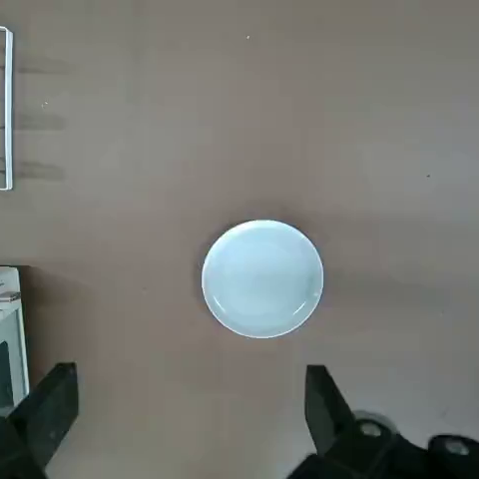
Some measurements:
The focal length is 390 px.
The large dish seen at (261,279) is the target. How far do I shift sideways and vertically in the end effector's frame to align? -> right by 0.074 m and down by 0.059 m
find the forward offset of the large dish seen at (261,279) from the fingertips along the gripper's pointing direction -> roughly 0.439 m
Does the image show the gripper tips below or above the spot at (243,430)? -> above
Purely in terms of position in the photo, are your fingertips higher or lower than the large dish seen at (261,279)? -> lower
